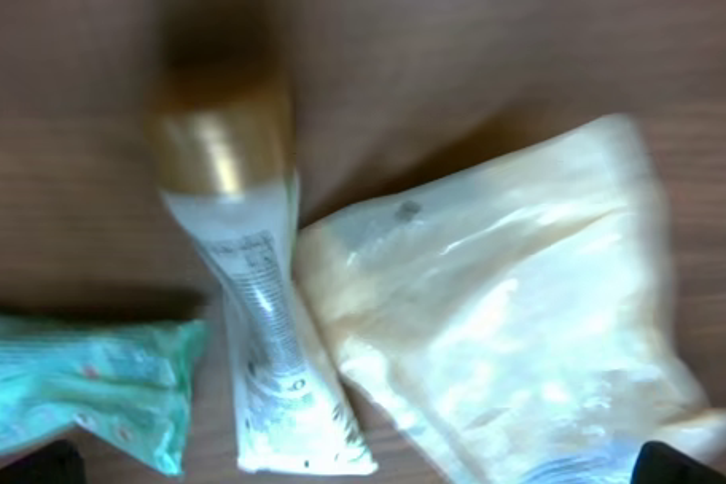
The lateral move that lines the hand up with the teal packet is 0.139 m left.
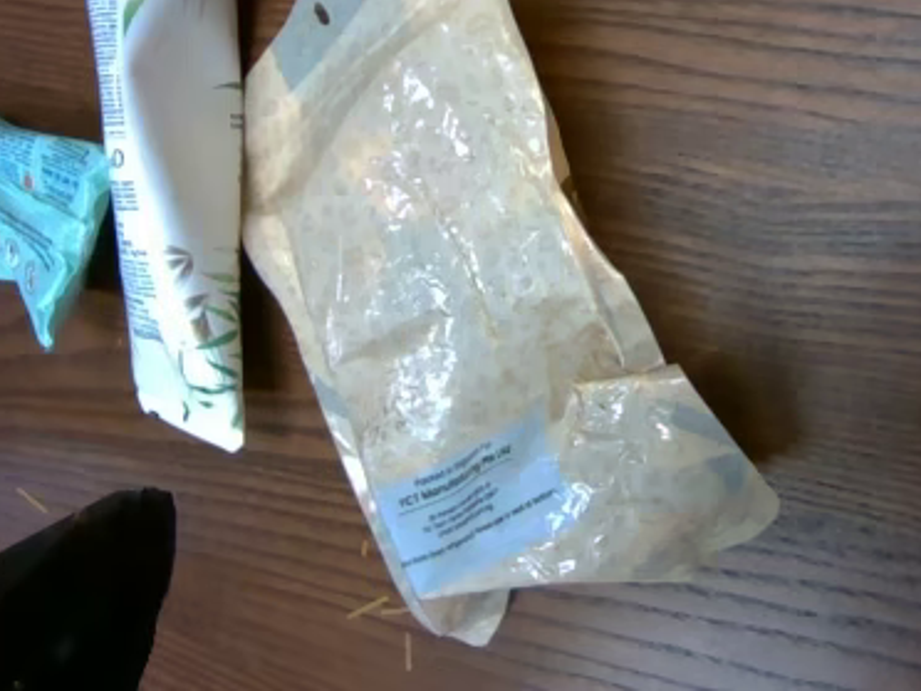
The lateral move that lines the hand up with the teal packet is 0.227 m left.
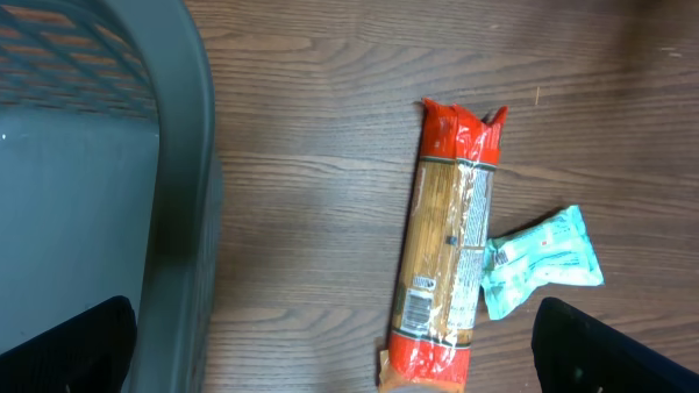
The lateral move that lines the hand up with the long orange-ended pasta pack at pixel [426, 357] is 0.099 m right.
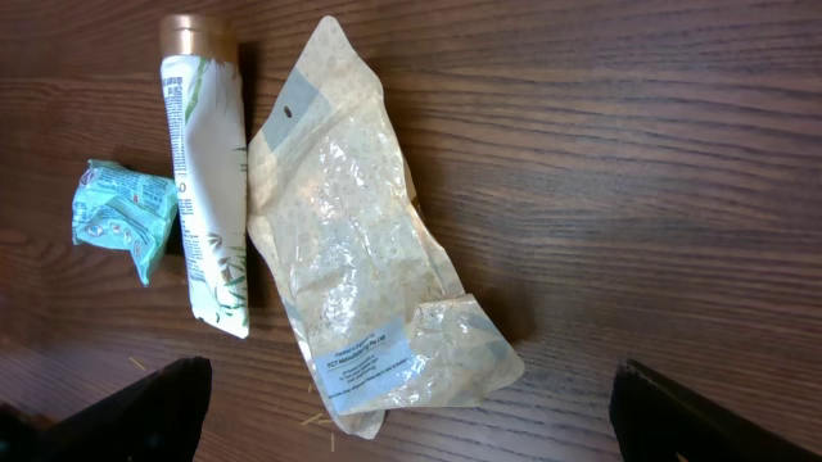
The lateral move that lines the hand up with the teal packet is 0.227 m left.
